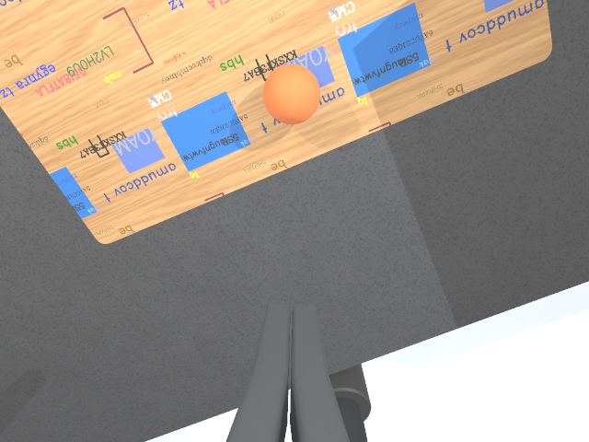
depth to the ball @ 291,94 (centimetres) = 32.2
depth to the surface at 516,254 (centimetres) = 45.4
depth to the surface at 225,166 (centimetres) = 40.6
